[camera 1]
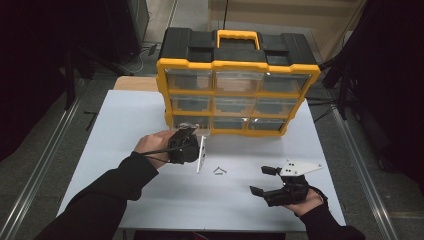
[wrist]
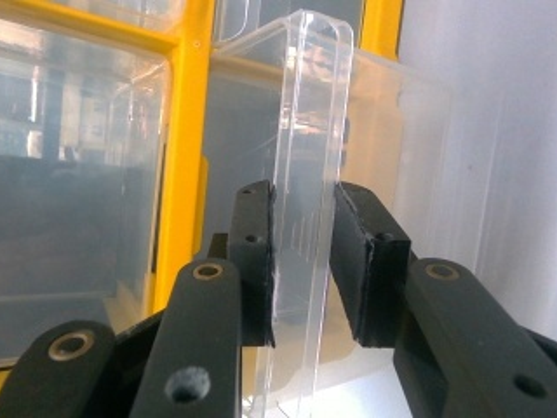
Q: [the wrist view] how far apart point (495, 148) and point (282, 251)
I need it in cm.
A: around 11.8 cm
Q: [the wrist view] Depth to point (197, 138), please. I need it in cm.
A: around 14.3 cm
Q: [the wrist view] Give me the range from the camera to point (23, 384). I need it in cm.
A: around 5.1 cm
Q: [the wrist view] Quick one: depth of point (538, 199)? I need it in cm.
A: around 14.9 cm
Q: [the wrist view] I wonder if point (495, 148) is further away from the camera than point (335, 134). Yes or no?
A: yes
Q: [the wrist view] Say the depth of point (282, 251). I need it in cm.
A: around 9.5 cm
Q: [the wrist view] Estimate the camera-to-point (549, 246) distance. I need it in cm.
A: around 14.5 cm
